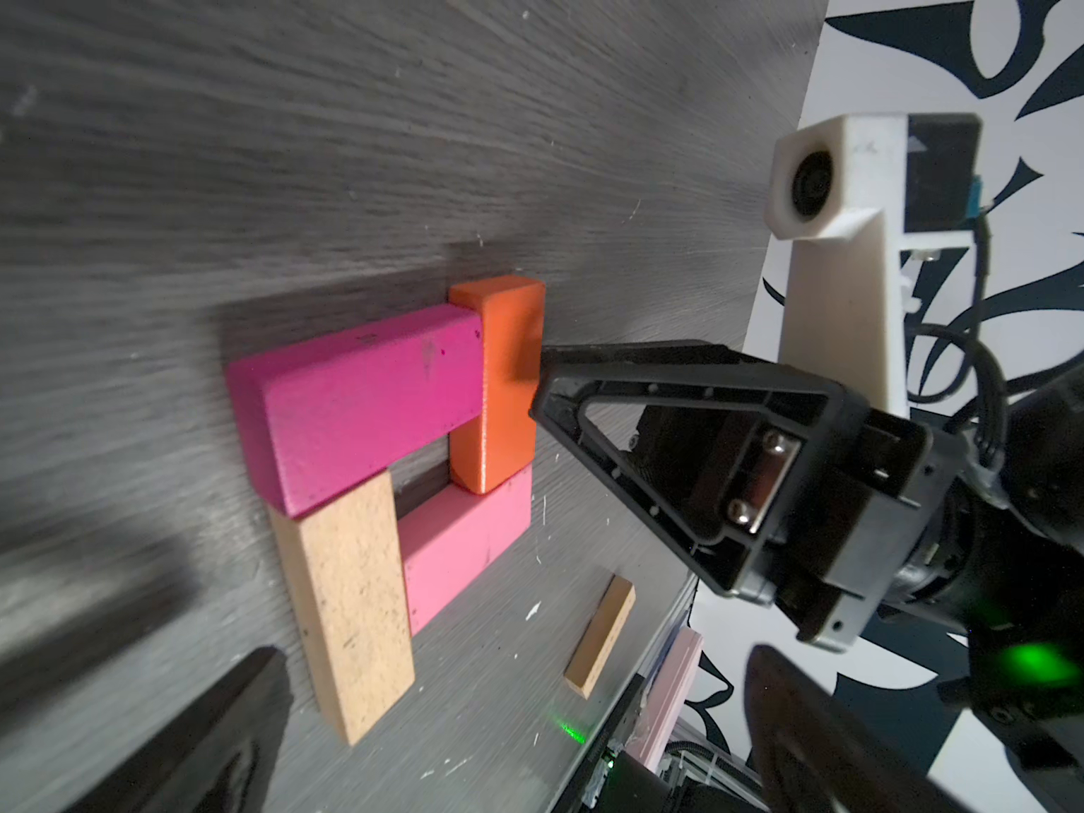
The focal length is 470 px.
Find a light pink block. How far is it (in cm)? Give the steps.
Position in the image: (458, 559)
Endpoints: (404, 579), (528, 465)
Size in pixels = √((528 - 404)² + (579 - 465)²) = 168 px
True size ≈ 5.7 cm
Depth = focal length × true size / size in pixels = 470 × 5.7 / 168 = 15.9 cm
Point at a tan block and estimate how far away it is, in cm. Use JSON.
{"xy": [353, 603], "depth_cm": 11.9}
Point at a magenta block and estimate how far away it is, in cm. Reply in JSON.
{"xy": [363, 405], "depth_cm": 10.3}
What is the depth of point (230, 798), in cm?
8.1
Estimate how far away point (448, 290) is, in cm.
13.4
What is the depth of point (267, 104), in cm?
8.5
